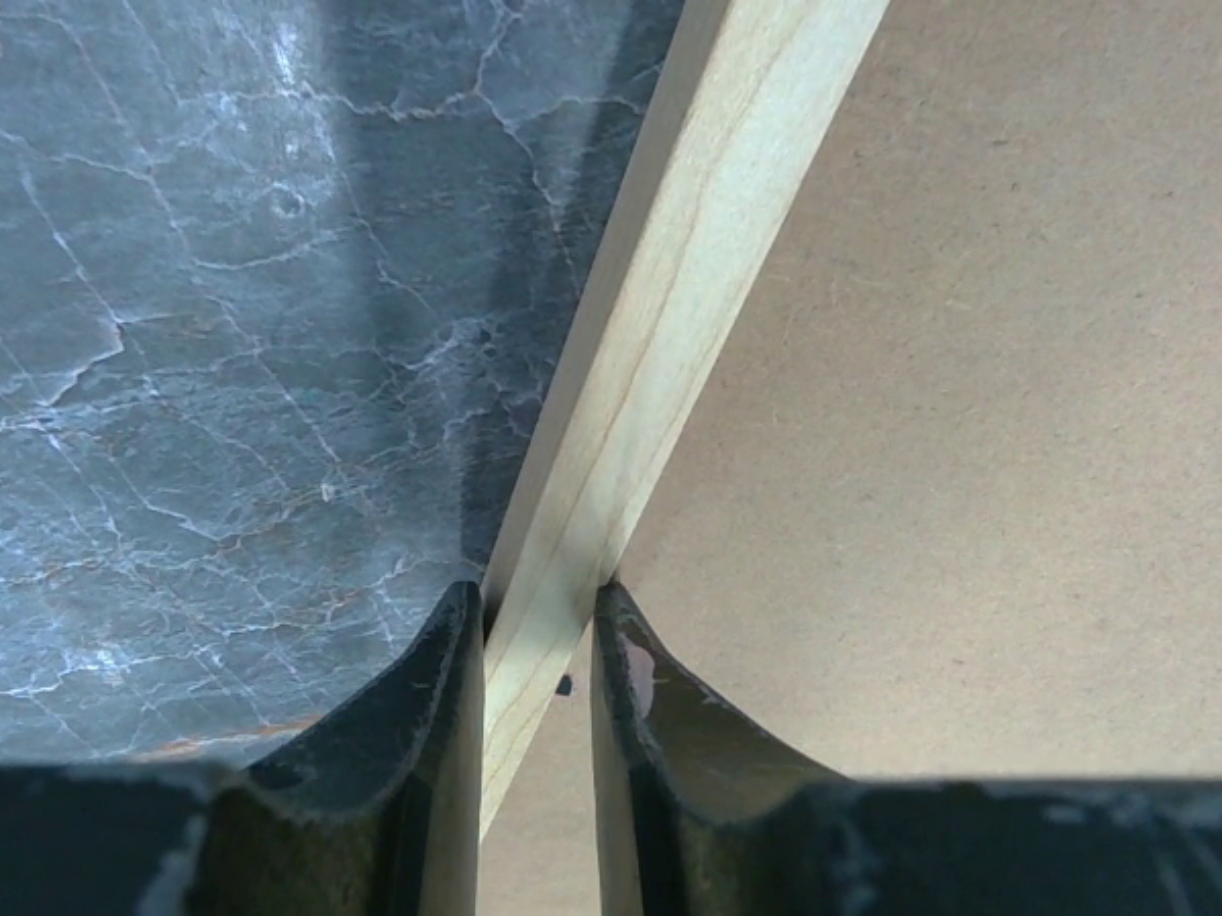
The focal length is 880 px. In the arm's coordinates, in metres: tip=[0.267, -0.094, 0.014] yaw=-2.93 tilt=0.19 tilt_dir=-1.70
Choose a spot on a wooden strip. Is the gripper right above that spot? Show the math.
Wooden strip: pixel (761, 52)
Going straight down, the gripper lands at: (537, 579)
Offset right in the picture ≈ 0.024 m
Offset up in the picture ≈ 0.087 m
Picture right, in the arm's axes = (cos(yaw), sin(yaw)) = (cos(-2.93), sin(-2.93)) = (-0.978, -0.210)
Picture up, in the arm's axes = (-sin(yaw), cos(yaw)) = (0.210, -0.978)
Move = offset right × picture right + offset up × picture up = 0.024 × (-0.978, -0.210) + 0.087 × (0.210, -0.978) = (-0.005, -0.090) m
Target = tip + move = (0.267, -0.094) + (-0.005, -0.090) = (0.262, -0.184) m
Distance to move = √((-0.005)² + (-0.090)²) = 0.090 m
Lined up (within 0.02 m)? 0.090 ≥ 0.02, so no
